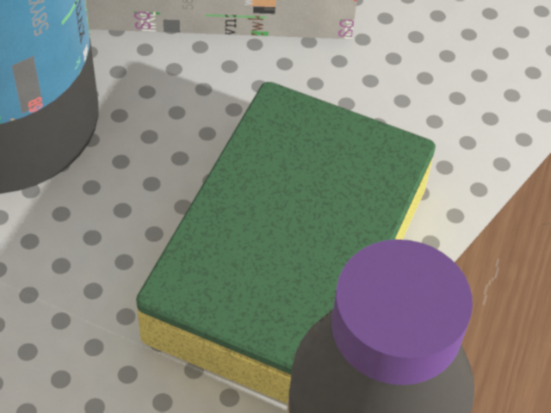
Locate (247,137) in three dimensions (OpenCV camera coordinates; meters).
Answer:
(-0.010, -0.024, 0.420)

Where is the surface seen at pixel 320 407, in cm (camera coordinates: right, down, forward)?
(1.1, 4.8, 28.3)

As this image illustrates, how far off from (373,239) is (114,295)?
9.2cm

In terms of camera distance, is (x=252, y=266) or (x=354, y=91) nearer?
(x=252, y=266)

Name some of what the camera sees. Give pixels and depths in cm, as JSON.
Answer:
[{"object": "sponge", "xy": [278, 234], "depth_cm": 39.8}]

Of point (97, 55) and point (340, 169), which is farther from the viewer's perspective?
point (97, 55)

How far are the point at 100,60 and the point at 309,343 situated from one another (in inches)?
8.63

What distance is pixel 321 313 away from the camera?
381mm

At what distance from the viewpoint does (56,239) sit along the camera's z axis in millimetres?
426

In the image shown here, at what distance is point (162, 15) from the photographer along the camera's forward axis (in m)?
0.475

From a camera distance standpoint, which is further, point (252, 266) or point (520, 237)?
point (520, 237)

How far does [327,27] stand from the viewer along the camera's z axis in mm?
479

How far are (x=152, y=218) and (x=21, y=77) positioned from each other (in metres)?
0.074

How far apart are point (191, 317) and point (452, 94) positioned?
0.156 m

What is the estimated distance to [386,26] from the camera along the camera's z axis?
1.611 feet

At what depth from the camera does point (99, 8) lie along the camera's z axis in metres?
0.472

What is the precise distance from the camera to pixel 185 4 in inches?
18.50

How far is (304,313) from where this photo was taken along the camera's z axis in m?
0.381
